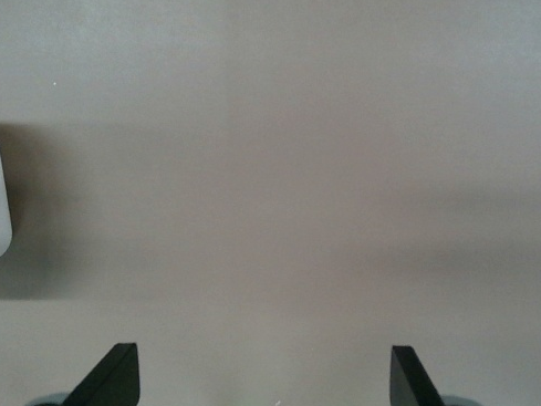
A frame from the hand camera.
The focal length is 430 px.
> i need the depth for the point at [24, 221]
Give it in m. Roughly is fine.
That's 0.62 metres.
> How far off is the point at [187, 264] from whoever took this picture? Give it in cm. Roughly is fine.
The point at [187, 264] sits about 62 centimetres away.
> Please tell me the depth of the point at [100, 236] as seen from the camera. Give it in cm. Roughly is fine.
Maybe 62 centimetres.
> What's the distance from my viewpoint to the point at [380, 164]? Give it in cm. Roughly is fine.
About 57 centimetres from the camera.
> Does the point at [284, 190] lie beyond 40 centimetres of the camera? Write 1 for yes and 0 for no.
1
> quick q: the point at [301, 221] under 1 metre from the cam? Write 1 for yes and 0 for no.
1
